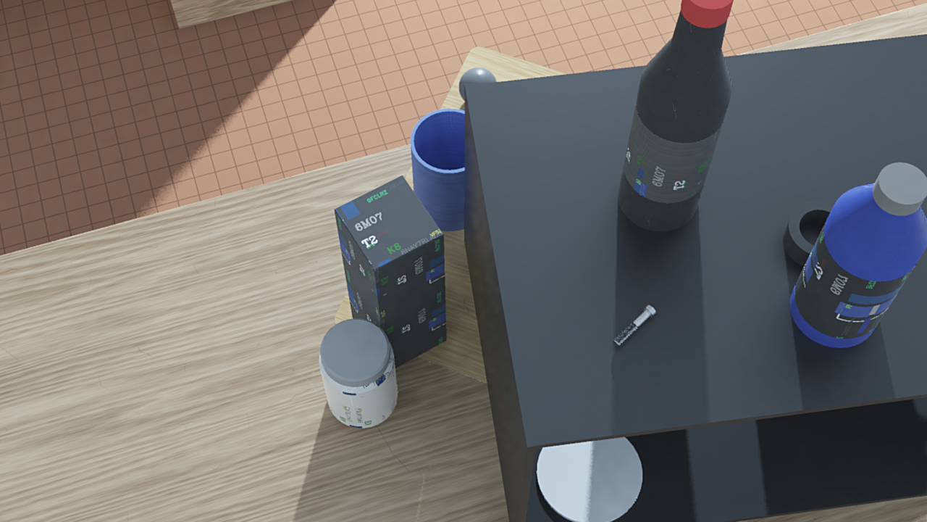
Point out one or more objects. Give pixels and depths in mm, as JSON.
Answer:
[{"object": "bottle", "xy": [677, 120], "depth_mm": 818}, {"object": "bolt", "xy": [635, 325], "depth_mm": 892}]

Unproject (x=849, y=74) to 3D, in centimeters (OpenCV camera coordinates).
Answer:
(30.7, -14.8, 100.9)

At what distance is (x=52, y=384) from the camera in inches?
45.12

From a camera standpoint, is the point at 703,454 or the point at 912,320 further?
the point at 703,454

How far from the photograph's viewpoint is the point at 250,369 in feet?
3.785

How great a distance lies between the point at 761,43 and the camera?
87.64 inches

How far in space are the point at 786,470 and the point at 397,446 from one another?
0.339 m

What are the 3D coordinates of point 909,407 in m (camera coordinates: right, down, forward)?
(0.397, 0.130, 1.129)

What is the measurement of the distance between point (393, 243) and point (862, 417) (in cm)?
45.5

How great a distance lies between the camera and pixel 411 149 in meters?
1.149

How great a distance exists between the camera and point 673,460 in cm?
110.4

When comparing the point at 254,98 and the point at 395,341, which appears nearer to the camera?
the point at 395,341

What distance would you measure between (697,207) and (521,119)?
0.153 m

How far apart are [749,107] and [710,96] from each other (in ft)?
0.649

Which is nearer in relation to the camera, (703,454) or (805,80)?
(805,80)

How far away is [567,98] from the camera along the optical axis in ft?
3.271

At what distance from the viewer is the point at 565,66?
2202 mm

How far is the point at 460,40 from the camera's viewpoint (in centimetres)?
223.0
